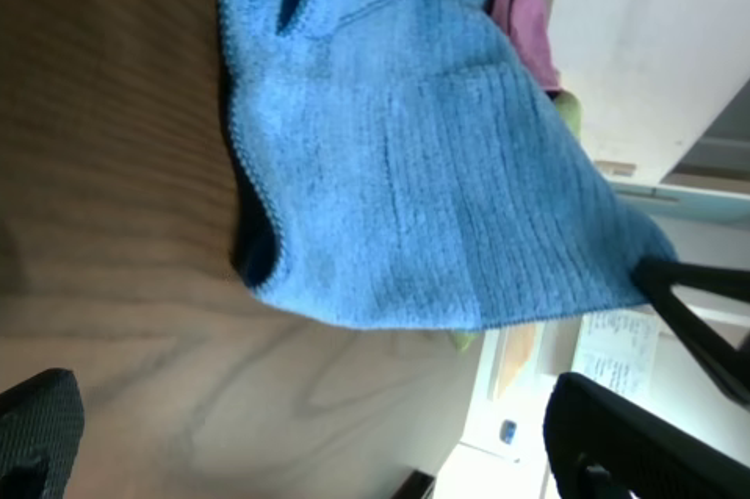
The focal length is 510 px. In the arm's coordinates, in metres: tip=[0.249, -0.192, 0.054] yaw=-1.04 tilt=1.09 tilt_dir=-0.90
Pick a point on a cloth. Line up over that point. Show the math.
Cloth: at (447, 222)
Going straight down, the gripper lands at: (60, 310)
Offset right in the picture ≈ 0.199 m
Offset up in the picture ≈ -0.030 m (as if seen from straight overhead; perspective puts the point's pixel above the landing spot)
Picture right, in the arm's axes = (cos(yaw), sin(yaw)) = (cos(-1.04), sin(-1.04)) = (0.506, -0.862)
Picture up, in the arm's axes = (-sin(yaw), cos(yaw)) = (0.862, 0.506)
Move = offset right * picture right + offset up * picture up = 0.199 * (0.506, -0.862) + (-0.030) * (0.862, 0.506) = (0.075, -0.187) m
Goal = tip + move = (0.249, -0.192) + (0.075, -0.187) = (0.324, -0.379) m
Length of the move = sqrt(0.075^2 + (-0.187)^2) = 0.201 m
Already lined up (within 0.02 m)? 0.201 >= 0.02, so no
